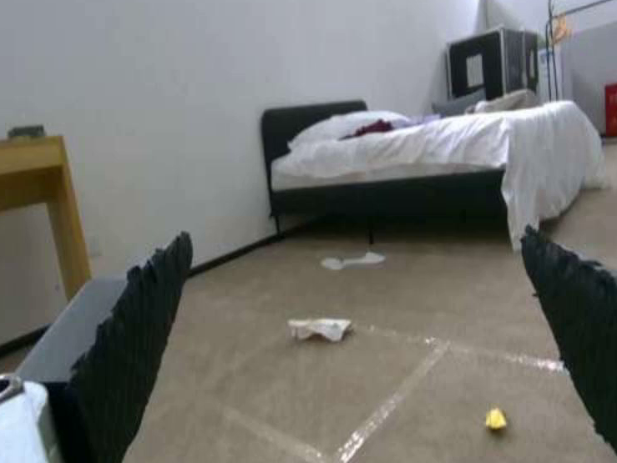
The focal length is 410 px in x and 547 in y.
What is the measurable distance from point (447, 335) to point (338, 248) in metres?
1.418

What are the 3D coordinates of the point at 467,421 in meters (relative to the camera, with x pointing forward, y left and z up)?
(0.980, -0.396, -0.354)

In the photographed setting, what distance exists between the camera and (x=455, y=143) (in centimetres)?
220.1

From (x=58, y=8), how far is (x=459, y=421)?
2549 millimetres

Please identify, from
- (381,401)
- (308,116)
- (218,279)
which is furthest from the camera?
(308,116)

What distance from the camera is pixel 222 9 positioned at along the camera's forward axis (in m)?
3.075

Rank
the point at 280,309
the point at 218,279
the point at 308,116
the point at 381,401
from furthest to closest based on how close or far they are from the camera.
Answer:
the point at 308,116, the point at 218,279, the point at 280,309, the point at 381,401

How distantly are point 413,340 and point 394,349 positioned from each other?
0.079 metres

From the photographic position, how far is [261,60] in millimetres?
3323

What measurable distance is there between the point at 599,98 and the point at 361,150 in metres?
4.521

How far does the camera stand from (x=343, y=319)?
66.81 inches

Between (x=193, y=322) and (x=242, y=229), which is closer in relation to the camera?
(x=193, y=322)

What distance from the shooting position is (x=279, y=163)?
330.6 cm

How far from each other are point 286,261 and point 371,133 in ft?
3.139

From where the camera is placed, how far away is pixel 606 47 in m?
5.155

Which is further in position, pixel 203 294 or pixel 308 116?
pixel 308 116

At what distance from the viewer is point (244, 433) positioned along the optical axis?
1.135m

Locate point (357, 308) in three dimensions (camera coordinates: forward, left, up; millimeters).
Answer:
(1777, -218, -253)

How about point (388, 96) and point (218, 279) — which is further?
point (388, 96)

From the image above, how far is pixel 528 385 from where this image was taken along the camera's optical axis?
41.41 inches

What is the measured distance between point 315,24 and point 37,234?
2.569 m

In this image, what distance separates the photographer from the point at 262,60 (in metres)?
3.333

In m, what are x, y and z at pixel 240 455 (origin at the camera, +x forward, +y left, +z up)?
(1.058, 0.176, -0.440)
